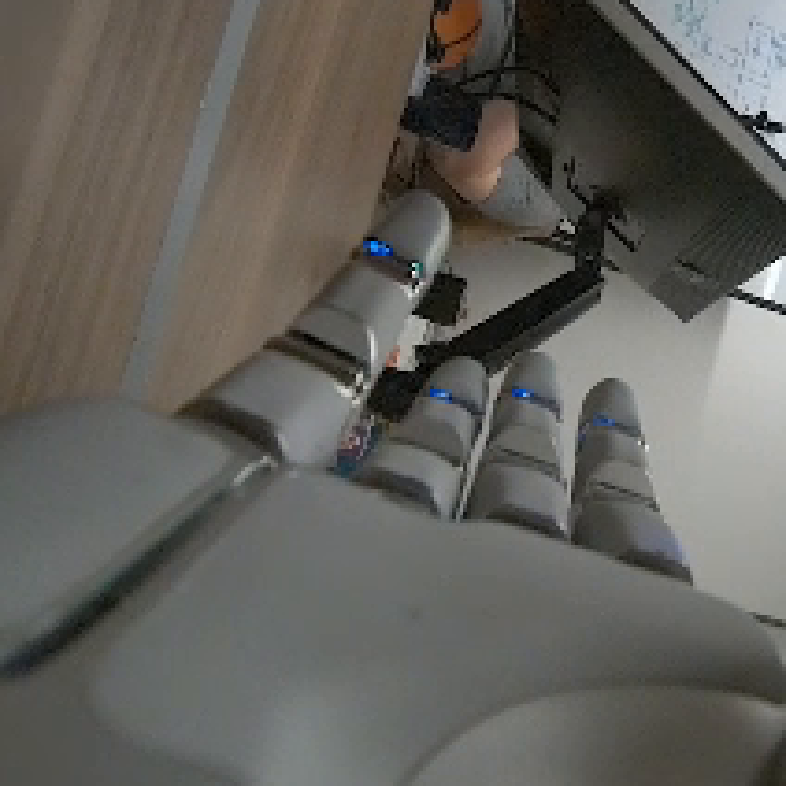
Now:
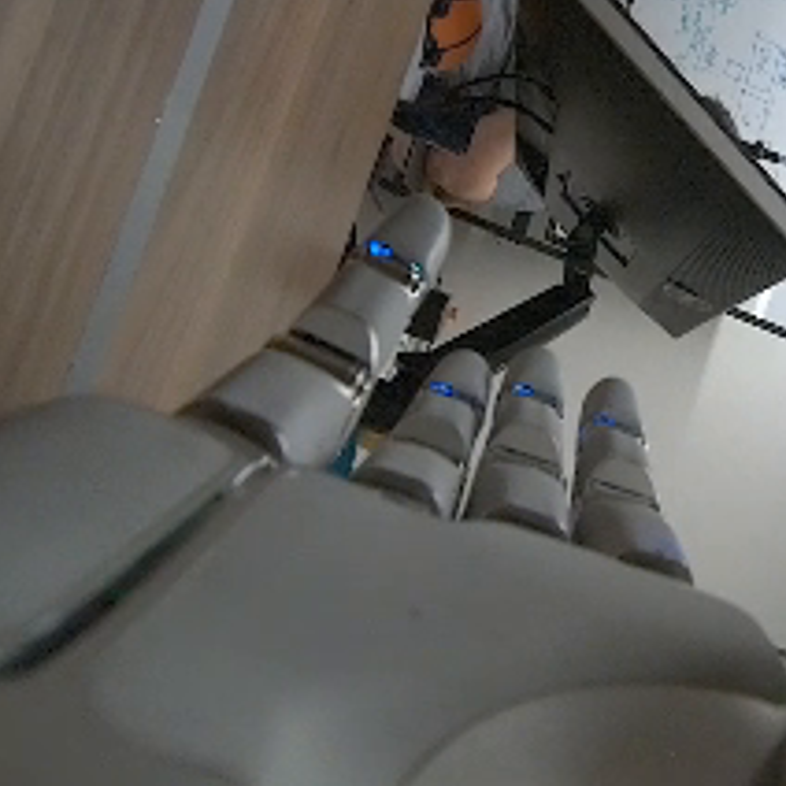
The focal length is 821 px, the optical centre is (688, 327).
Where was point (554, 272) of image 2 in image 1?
[559, 262]
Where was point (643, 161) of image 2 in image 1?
[646, 144]
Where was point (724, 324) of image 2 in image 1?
[732, 307]
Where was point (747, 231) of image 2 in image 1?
[752, 206]
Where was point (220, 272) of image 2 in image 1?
[257, 256]
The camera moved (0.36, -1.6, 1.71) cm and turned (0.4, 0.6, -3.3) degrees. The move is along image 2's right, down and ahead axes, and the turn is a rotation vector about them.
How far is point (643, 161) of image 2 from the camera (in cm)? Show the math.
Match in image 1: (646, 144)
Lens distortion: small, but non-square pixels can throw off triangulation
Depth by eye ≈ 81.8 cm
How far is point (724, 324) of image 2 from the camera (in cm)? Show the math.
Match in image 1: (732, 307)
Lens distortion: small
With the camera's turn undone = (732, 307) rotated by (-0.4, -0.6, 3.3) degrees = (724, 315)
Shift in y = 315 - 324 = -9 px, too small to triangulate
Depth by eye ≈ 230.6 cm
